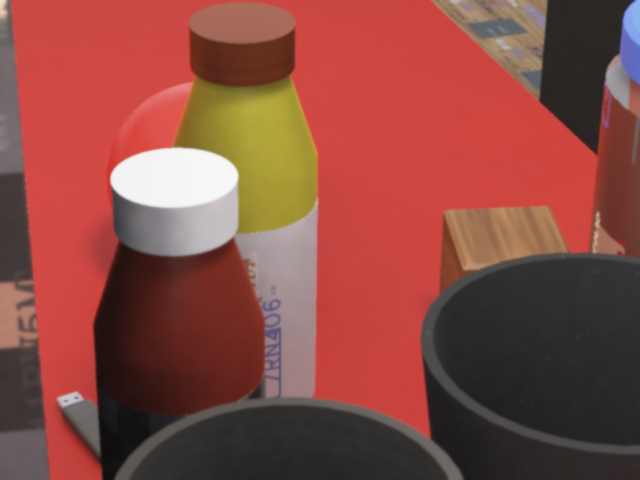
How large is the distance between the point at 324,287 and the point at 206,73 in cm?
16.3

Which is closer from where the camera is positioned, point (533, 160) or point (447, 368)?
point (447, 368)

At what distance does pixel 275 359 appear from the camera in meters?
0.515

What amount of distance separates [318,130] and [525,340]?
30.1 centimetres

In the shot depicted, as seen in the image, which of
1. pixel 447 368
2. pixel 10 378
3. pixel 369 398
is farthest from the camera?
pixel 369 398

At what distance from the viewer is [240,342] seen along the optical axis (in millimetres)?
417

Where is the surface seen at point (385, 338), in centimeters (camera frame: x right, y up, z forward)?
(2.3, -3.4, 59.5)

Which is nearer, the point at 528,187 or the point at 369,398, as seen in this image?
the point at 369,398

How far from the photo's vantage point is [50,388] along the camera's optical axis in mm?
566

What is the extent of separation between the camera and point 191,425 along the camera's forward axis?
0.374m

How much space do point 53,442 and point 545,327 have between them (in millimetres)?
174

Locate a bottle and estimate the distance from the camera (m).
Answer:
[173, 302], 0.408 m

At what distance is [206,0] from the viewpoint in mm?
865

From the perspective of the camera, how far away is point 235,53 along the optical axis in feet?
1.545

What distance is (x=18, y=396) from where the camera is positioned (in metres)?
0.302

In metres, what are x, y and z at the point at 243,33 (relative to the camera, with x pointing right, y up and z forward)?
(-0.021, 0.057, 0.476)

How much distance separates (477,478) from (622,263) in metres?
0.080

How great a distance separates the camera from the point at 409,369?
1.899 feet
